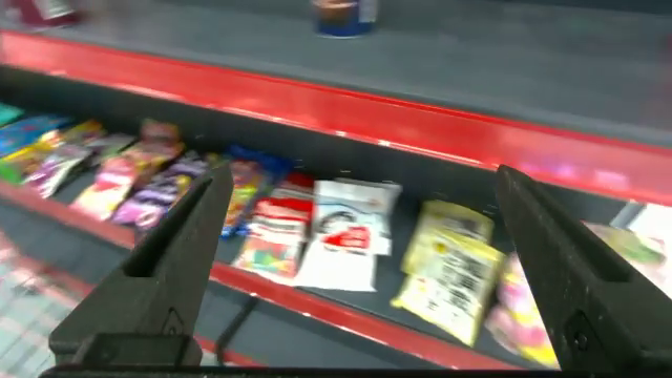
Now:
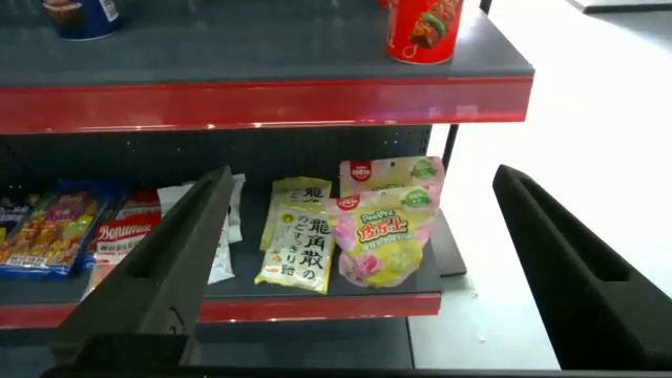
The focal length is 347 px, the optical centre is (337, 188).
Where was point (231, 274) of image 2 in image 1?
[373, 288]
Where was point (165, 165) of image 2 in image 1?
[326, 157]
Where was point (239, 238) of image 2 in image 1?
[387, 253]
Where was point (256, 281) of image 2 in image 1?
[394, 304]
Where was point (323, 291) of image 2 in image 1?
[469, 342]
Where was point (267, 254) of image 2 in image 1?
[410, 279]
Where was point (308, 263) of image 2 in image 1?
[454, 303]
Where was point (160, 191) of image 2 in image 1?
[318, 183]
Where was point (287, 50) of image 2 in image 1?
[571, 91]
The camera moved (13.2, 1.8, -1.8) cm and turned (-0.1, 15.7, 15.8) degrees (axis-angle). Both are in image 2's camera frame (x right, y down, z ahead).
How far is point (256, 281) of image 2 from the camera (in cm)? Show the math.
In image 1: (394, 304)
Lens distortion: small
Without the rotation = (394, 304) rotated by (0.1, -15.7, -15.8) degrees = (328, 295)
Shift in x = 328 - 256 = 72 px
Pixels from centre = 328 - 337 = -9 px
Depth = (focal length * move right - pixels from centre * move ahead) / shift = (347 * 13.2 - (-9) * (-1.8)) / 72 = (4580.4 - 16.2) / 72 = 4564.2 / 72 = 63.4 cm
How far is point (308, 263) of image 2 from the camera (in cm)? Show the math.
In image 1: (454, 303)
Lens distortion: small
Without the rotation = (454, 303) rotated by (0.1, -15.7, -15.8) degrees = (381, 274)
Shift in x = 381 - 308 = 73 px
Pixels from centre = 381 - 337 = 44 px
Depth = (focal length * move right - pixels from centre * move ahead) / shift = (347 * 13.2 - 44 * (-1.8)) / 73 = (4580.4 - (-79.2)) / 73 = 4659.6 / 73 = 63.8 cm
